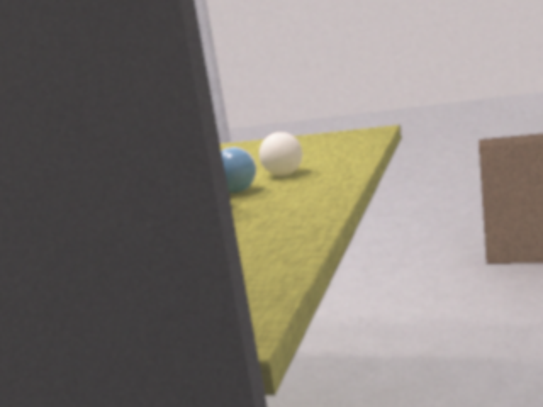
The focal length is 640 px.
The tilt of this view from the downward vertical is 74°.
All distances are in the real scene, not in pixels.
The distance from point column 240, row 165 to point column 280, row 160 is 3.2 inches.
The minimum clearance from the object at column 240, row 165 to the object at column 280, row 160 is 1.1 inches.
